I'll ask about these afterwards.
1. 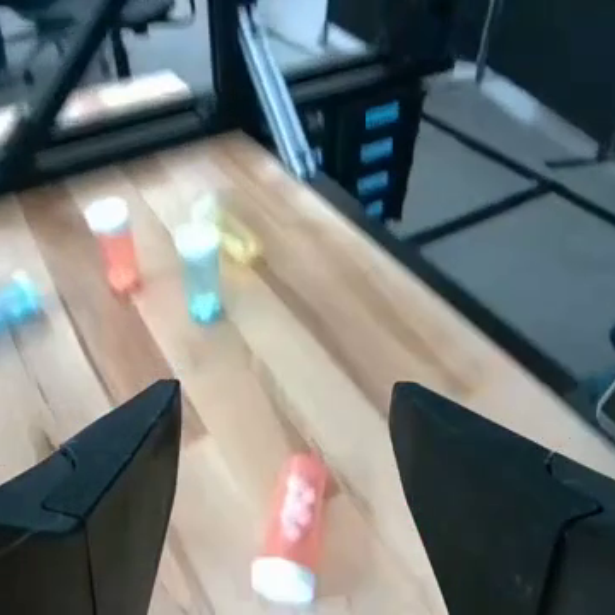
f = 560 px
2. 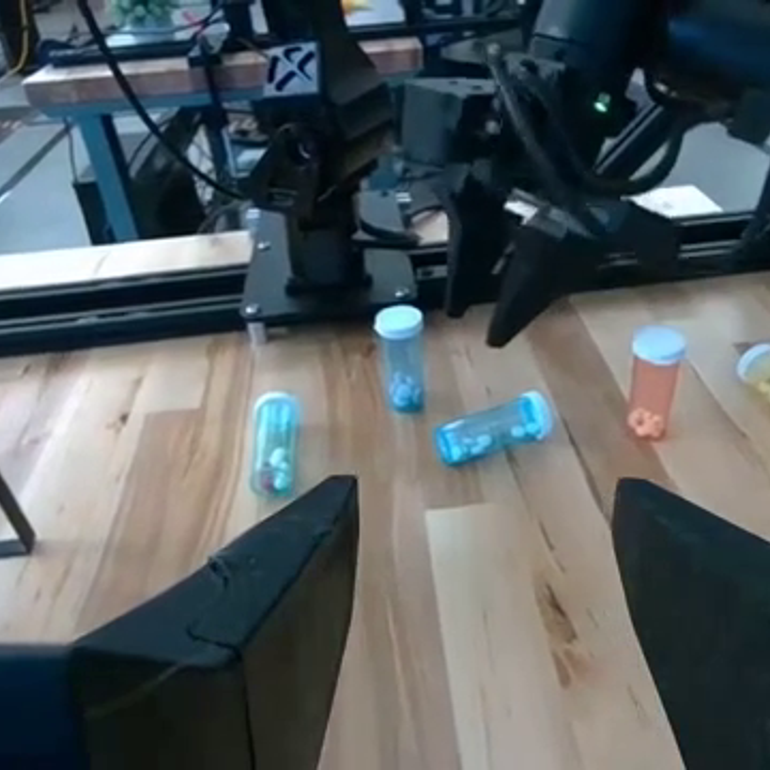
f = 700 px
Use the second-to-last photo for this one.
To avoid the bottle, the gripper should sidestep right.
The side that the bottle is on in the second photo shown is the right.
